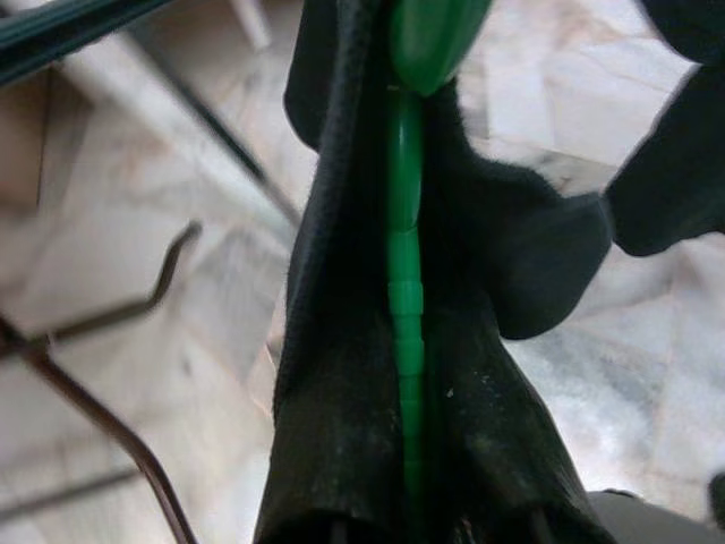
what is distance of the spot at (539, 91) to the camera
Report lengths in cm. roughly 87.1 cm
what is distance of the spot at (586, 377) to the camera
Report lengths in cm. roughly 64.5 cm
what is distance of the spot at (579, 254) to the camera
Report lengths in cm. roughly 9.4 cm
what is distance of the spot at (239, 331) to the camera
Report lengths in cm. roughly 76.7 cm
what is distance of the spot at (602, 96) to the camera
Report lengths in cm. roughly 84.7 cm
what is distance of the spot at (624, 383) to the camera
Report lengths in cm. roughly 63.3 cm
